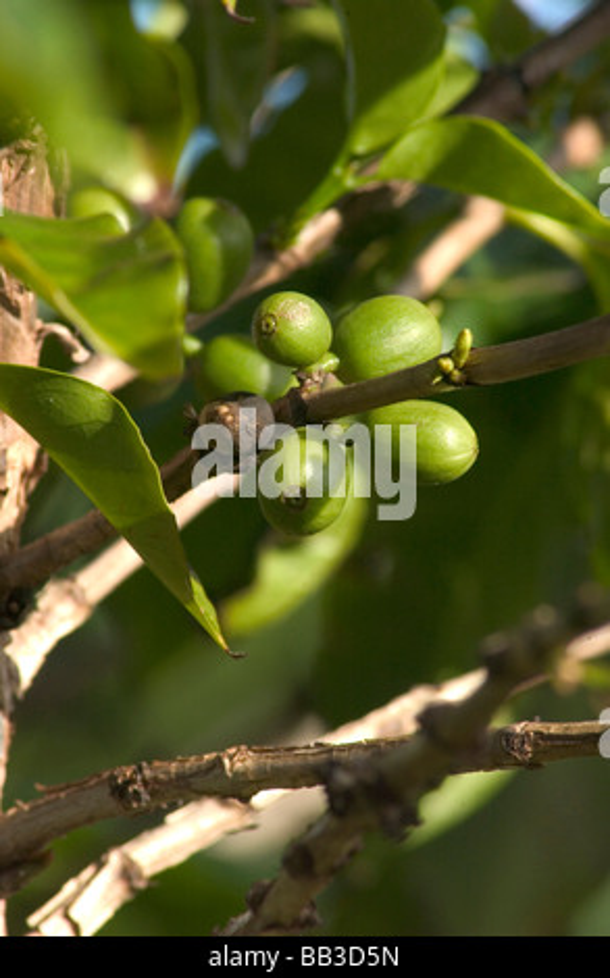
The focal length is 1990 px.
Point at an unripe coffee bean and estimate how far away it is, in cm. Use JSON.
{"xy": [213, 250], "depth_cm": 26.4}
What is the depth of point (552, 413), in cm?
35.3
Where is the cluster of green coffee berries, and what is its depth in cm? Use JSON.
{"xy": [305, 358], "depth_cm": 24.0}
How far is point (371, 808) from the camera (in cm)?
19.1
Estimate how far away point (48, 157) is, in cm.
27.4
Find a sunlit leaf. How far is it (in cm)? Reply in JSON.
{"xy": [292, 573], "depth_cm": 33.8}
